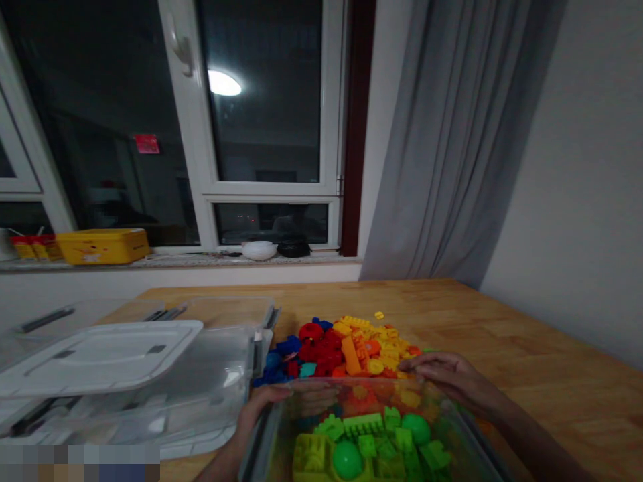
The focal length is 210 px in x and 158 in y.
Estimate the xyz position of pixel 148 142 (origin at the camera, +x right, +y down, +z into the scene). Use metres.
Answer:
(-0.674, -0.513, 0.841)

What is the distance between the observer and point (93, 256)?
76.2cm

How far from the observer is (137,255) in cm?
83.2

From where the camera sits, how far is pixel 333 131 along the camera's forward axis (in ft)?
2.845

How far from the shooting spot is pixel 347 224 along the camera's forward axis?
879 mm

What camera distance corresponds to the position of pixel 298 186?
2.953ft

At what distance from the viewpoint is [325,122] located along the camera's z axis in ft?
2.810

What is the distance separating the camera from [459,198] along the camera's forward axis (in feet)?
2.641

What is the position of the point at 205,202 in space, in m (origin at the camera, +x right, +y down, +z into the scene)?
(-0.477, -0.212, 0.884)

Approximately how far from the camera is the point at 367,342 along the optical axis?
490 mm

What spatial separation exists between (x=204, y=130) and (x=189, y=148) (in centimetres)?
10.8

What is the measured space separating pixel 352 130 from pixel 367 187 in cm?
26.6

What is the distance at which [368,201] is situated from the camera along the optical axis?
2.784ft

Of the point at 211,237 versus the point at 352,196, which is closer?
the point at 352,196

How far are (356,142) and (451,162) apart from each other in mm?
346

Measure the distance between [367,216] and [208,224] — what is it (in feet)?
2.208

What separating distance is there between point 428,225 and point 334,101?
739mm

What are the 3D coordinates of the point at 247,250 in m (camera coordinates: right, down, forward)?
(-0.301, 0.050, 0.876)

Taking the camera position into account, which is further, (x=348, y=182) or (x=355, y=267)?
(x=355, y=267)

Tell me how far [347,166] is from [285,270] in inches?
23.38
